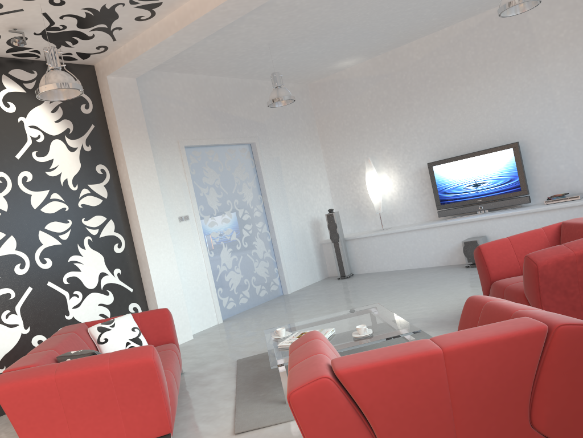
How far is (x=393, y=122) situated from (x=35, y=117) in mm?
5389

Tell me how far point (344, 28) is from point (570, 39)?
299cm

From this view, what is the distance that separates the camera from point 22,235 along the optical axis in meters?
5.13

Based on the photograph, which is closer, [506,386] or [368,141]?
[506,386]

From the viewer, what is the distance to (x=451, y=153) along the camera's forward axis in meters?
7.88

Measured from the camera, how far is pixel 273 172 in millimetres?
8249

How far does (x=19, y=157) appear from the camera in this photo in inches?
206

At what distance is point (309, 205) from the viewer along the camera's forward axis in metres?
8.85

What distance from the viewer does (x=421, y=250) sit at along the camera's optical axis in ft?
25.5

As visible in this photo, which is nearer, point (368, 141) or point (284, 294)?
point (284, 294)

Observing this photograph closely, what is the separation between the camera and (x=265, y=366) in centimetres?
447

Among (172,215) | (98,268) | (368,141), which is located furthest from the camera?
(368,141)

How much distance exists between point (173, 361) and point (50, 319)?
6.68 feet

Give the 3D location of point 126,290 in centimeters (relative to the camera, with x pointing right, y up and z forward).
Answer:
(-194, -84, 593)

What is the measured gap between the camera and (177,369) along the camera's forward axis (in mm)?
3952

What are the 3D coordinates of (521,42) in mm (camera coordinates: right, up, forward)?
(3201, 2455, 7034)

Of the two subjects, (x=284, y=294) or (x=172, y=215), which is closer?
(x=172, y=215)

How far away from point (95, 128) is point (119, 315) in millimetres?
2193

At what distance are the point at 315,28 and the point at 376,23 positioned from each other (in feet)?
2.93

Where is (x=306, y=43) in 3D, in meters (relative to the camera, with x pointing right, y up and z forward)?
(0.21, 2.41, 6.96)

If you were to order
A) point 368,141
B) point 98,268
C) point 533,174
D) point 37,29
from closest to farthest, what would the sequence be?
point 37,29, point 98,268, point 533,174, point 368,141

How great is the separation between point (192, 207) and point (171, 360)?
323 cm

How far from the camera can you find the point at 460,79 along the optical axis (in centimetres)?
763
